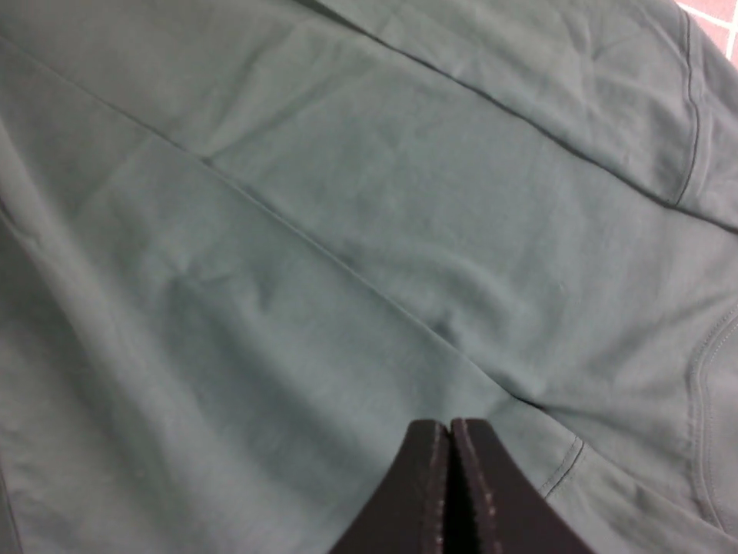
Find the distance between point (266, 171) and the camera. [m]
roughly 0.347m
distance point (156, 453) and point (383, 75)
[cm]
roughly 21.5cm
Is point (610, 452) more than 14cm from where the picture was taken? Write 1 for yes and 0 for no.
1
